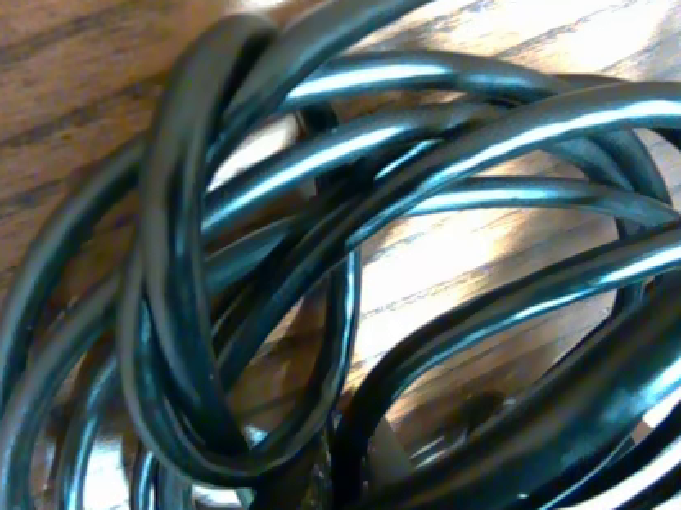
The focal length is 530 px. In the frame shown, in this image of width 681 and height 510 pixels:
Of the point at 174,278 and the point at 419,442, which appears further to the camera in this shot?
the point at 419,442

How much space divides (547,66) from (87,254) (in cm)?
6.8

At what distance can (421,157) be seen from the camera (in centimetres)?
6.5

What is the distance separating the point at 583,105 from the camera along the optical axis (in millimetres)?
65

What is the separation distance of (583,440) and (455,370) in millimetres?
57

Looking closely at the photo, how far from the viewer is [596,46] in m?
0.080

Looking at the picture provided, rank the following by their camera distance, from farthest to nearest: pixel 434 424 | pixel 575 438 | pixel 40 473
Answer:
1. pixel 434 424
2. pixel 40 473
3. pixel 575 438

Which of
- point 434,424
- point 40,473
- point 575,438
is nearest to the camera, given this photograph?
point 575,438

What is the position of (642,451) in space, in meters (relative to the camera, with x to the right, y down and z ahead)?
(0.062, 0.041, 0.108)

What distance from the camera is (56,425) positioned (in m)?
0.071

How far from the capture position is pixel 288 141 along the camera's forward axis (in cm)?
6.5

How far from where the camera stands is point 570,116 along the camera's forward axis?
0.211 feet

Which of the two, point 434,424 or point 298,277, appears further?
point 434,424

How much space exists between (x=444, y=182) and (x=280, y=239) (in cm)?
2.1

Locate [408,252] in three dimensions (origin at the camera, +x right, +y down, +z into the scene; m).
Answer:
(0.011, 0.000, 0.085)

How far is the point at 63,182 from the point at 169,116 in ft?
0.050

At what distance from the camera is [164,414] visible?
5.8 centimetres

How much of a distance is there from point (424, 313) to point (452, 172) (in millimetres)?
36

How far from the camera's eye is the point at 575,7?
2.93 inches

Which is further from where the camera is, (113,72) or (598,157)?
(598,157)

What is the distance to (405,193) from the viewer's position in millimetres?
64

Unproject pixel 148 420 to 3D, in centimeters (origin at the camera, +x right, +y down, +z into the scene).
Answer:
(-2.1, 1.8, 5.7)
